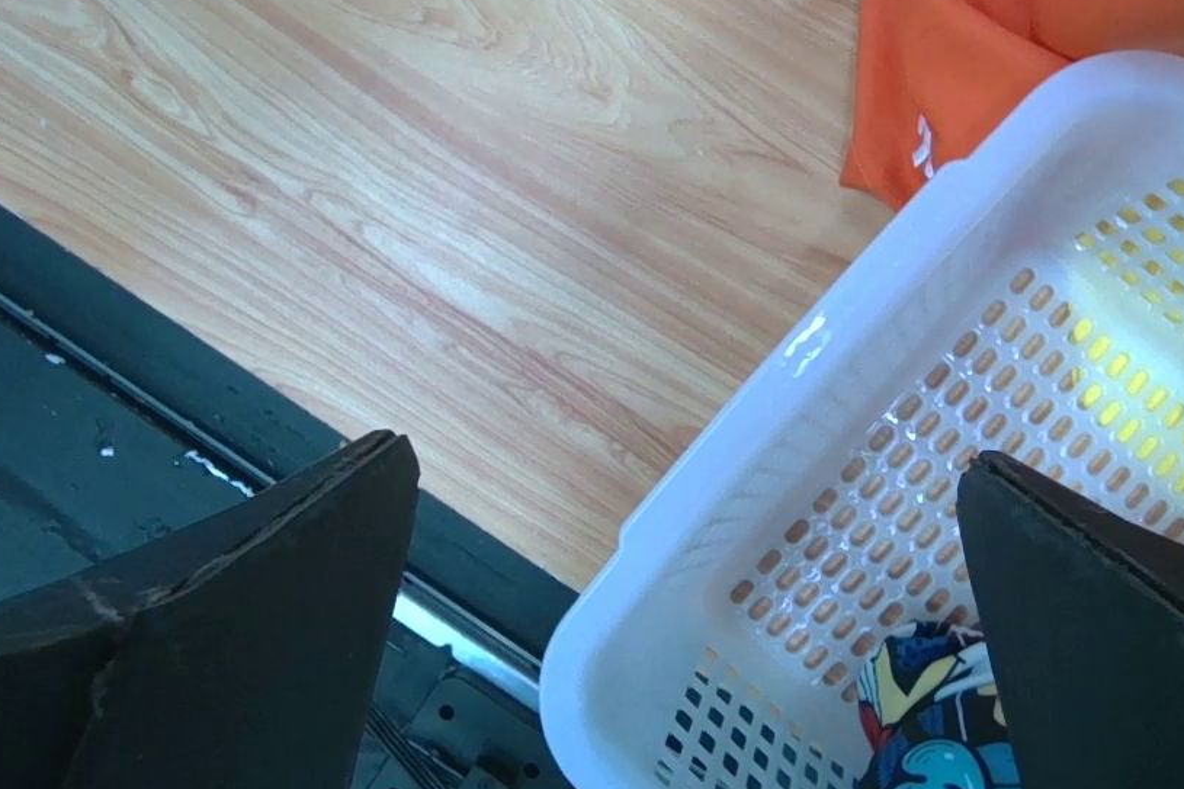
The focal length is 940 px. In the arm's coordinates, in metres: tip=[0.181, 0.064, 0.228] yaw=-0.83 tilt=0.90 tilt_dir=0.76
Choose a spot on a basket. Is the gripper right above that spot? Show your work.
Basket: pixel (1142, 308)
Where the gripper would land: (703, 428)
Error right in the image ~ 0.158 m
Error up in the image ~ 0.037 m
Image right, in the arm's axes = (cos(yaw), sin(yaw)) = (cos(-0.83), sin(-0.83)) = (0.675, -0.738)
Image up, in the arm's axes = (-sin(yaw), cos(yaw)) = (0.738, 0.675)
Move = error right * image right + error up * image up = 0.158 * (0.675, -0.738) + 0.037 * (0.738, 0.675) = (0.134, -0.092) m
Goal = tip + move = (0.181, 0.064) + (0.134, -0.092) = (0.315, -0.028) m
Distance to move = sqrt(0.134**2 + (-0.092)**2) = 0.163 m
Lined up (within 0.02 m)? 0.163 >= 0.02, so no
